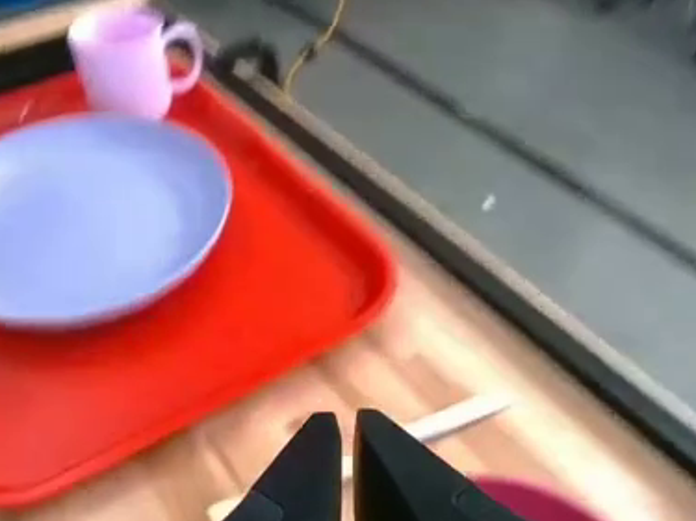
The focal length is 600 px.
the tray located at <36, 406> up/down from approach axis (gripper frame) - 135 mm down
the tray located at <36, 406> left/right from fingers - 180 mm left
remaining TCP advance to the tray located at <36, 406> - 269 mm
